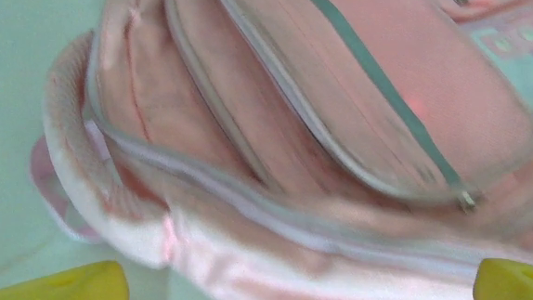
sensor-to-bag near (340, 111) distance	8 inches
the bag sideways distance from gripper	Right 1 inch
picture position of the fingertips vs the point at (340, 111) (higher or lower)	Lower
